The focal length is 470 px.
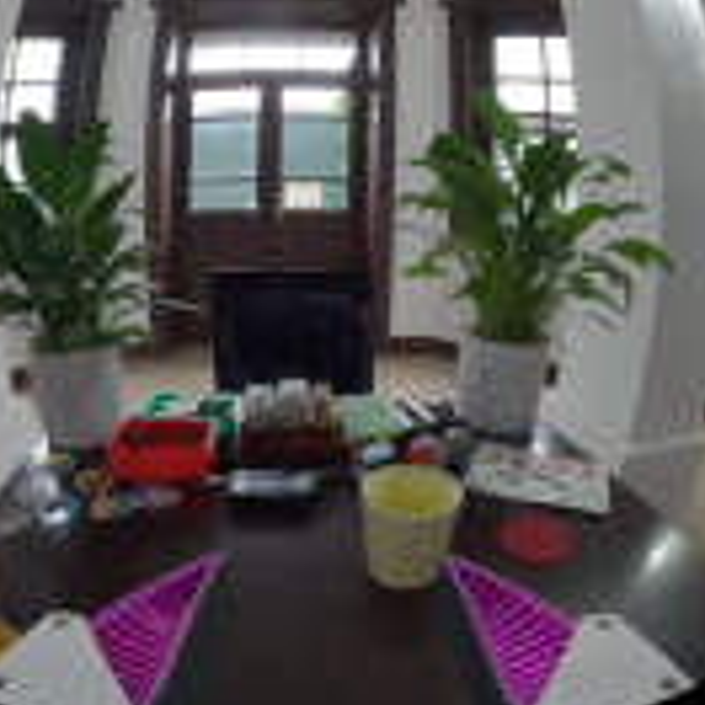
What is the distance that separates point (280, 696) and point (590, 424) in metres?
1.393

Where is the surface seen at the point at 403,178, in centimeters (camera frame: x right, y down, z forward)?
(39.9, -134.1, 341.9)

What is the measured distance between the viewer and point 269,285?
4.068ft

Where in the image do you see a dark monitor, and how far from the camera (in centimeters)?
(291,333), 114.4 centimeters

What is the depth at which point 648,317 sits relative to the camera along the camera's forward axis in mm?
1154

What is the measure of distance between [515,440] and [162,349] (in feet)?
11.266

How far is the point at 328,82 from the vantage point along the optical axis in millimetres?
3485

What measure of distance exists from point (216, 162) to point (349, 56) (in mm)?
1494

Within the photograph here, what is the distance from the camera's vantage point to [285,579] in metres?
0.417

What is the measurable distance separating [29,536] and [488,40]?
4.244 metres

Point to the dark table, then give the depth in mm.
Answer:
(291, 664), 313 mm

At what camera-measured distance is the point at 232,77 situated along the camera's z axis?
3.345m

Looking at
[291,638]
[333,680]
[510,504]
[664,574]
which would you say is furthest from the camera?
[510,504]

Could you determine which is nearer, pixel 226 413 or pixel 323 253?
pixel 226 413

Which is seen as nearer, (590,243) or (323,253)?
(590,243)

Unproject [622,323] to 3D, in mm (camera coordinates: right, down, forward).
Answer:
(836, -100, 1270)

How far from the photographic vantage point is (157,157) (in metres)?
3.117

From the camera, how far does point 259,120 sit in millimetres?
3519

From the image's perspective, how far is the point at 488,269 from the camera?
75.0cm

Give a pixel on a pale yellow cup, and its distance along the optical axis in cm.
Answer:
(408,526), 37.6 cm
